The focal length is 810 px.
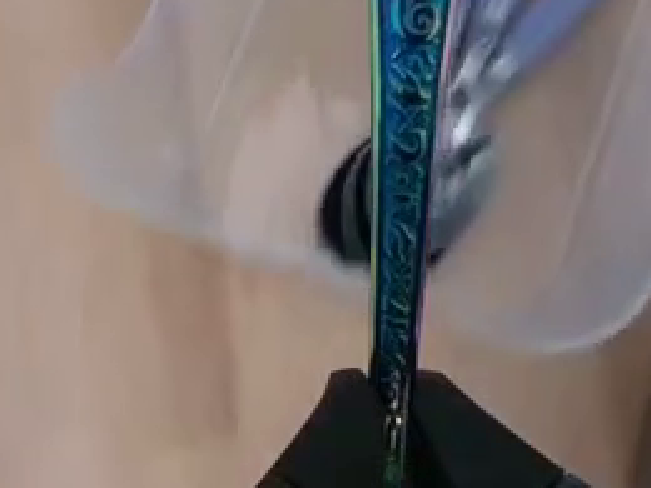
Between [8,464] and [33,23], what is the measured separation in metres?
0.15

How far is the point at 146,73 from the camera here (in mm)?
271

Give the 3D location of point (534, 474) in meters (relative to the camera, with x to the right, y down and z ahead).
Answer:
(0.019, 0.021, 0.075)

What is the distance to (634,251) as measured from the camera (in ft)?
0.81

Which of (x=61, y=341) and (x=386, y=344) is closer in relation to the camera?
(x=386, y=344)

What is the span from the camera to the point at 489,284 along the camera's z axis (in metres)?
0.25

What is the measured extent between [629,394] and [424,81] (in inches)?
7.23

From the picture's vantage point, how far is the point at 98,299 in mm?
261

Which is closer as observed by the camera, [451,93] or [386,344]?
[386,344]

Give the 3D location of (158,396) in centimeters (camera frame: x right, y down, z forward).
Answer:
(-5.2, 4.8, 25.4)

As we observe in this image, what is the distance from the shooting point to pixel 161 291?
25.9 cm

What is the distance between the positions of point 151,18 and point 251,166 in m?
0.06

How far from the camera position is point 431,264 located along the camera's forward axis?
25.2 centimetres

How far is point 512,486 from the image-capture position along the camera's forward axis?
7.3 cm

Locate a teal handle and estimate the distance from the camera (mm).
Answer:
(396,371), 99 mm

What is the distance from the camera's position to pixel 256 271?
25.7 cm

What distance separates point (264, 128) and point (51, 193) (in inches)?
2.89

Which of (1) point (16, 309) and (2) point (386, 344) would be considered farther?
(1) point (16, 309)
